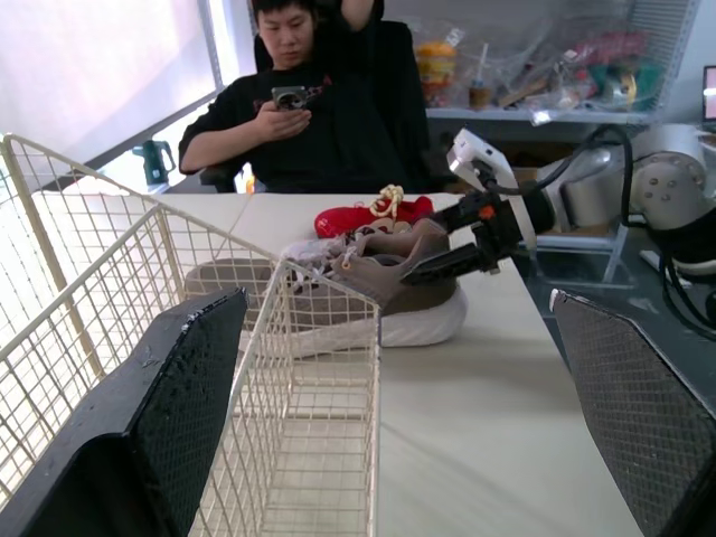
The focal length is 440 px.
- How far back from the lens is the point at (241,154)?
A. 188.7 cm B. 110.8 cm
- B. 110.8 cm
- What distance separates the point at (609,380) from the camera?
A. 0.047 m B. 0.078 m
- B. 0.078 m
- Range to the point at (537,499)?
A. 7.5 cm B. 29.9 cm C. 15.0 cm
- B. 29.9 cm
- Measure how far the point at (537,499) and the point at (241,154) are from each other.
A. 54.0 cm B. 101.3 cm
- B. 101.3 cm
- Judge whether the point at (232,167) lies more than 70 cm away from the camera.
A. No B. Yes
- B. Yes
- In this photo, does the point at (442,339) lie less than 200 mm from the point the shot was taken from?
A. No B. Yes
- A. No
